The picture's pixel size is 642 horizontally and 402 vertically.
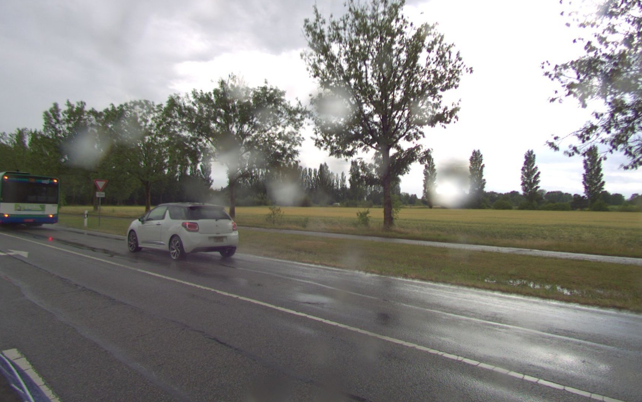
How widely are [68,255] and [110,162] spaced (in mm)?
32159

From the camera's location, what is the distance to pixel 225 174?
29.0 metres

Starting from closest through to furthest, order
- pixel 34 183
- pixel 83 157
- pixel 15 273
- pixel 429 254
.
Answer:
pixel 15 273 → pixel 429 254 → pixel 34 183 → pixel 83 157

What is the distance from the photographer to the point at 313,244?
1464cm

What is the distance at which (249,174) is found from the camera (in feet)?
102

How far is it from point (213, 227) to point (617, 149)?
1387 cm

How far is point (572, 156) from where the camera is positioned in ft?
44.3

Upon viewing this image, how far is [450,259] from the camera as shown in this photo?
10809mm

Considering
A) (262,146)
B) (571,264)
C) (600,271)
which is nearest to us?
(600,271)

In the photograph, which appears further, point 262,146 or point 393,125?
point 262,146

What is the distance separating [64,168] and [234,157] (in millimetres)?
30713

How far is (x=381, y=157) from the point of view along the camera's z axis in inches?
808

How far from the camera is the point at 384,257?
37.1 ft

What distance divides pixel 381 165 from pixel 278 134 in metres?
12.6

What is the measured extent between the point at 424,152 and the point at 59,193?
19.5 metres

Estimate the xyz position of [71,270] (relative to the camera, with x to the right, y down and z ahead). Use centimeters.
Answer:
(-510, 138, 767)

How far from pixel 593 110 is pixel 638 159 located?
2438mm

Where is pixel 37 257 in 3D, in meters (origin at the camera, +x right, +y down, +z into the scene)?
(-7.23, 1.40, 9.57)

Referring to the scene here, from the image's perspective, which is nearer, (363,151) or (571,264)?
(571,264)

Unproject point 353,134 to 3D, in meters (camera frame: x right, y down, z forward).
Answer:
(1.64, -3.21, 18.56)

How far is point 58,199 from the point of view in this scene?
19322mm

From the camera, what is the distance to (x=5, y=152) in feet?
213

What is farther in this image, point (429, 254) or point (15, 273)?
point (429, 254)
